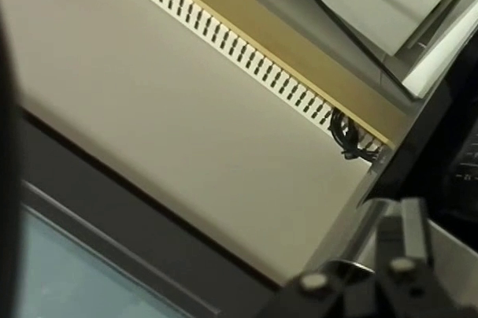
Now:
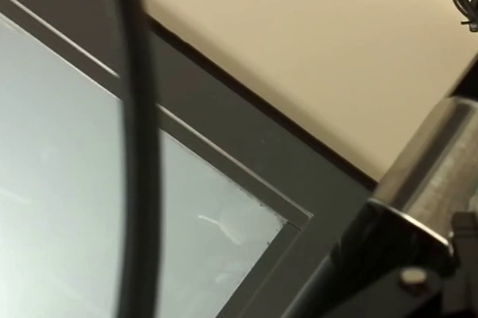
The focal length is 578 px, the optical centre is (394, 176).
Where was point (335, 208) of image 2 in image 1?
[239, 305]
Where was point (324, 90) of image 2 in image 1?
[228, 205]
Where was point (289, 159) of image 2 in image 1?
[198, 264]
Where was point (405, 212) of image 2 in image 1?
[355, 264]
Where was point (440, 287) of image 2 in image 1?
on the gripper
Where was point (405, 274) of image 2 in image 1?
on the gripper
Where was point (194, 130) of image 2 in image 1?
[112, 241]
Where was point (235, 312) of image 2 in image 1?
out of view
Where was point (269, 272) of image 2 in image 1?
out of view
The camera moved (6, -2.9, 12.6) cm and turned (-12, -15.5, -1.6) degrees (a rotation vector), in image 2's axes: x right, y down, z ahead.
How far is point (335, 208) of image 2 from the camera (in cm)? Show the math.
Same point in image 1: (239, 305)
Lens distortion: small
Corrected for the turn = (239, 305) rotated by (12, 15.5, 1.6) degrees = (399, 177)
Shift in x = 399 − 335 = 64 px
Pixels from centre = 399 − 394 = 5 px
Depth = (focal length × move right − pixels from centre × move ahead) / shift = (578 × 6 − 5 × 12.6) / 64 = (3468 − 63) / 64 = 3405 / 64 = 53.2 cm
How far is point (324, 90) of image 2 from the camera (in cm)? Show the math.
Same point in image 1: (228, 205)
Lens distortion: small
Corrected for the turn = (228, 205) rotated by (12, 15.5, 1.6) degrees = (389, 81)
Shift in x = 389 − 324 = 65 px
Pixels from centre = 389 − 394 = -5 px
Depth = (focal length × move right − pixels from centre × move ahead) / shift = (578 × 6 − (-5) × 12.6) / 65 = (3468 − (-63)) / 65 = 3531 / 65 = 54.3 cm
